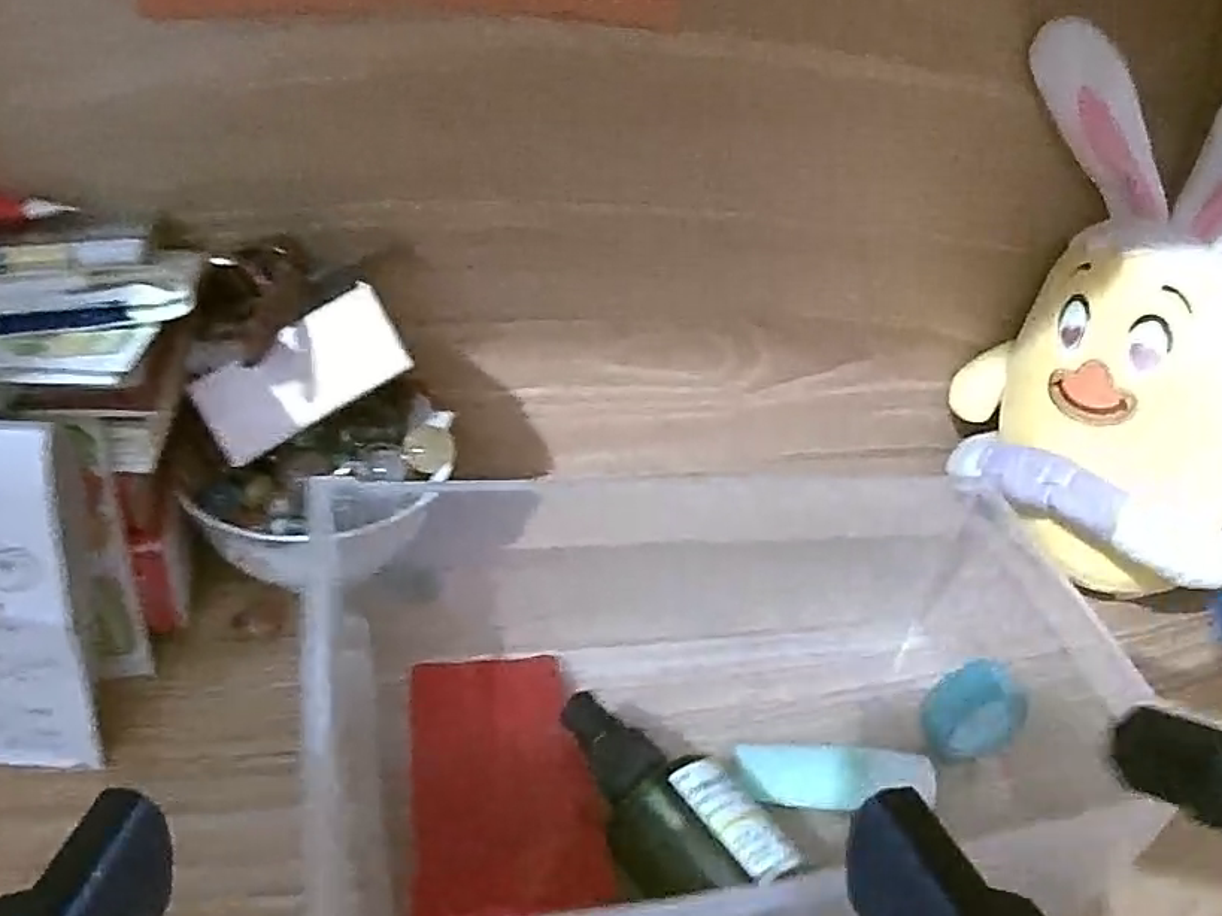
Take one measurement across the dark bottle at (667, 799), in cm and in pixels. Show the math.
True span: about 3.7 cm
Edges: (613, 852), (710, 759)
Span in pixels = sqrt((710 - 613)^2 + (852 - 759)^2) = 134 px
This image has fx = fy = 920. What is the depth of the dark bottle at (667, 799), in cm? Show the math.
Distance from the camera = focal length * true span / span in pixels = 920 * 3.7 / 134 = 25.4 cm
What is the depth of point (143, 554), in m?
0.30
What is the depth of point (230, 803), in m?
0.28
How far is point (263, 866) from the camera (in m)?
0.26
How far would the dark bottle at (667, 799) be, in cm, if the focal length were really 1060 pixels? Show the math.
Distance from the camera = focal length * true span / span in pixels = 1060 * 3.7 / 134 = 29.3 cm
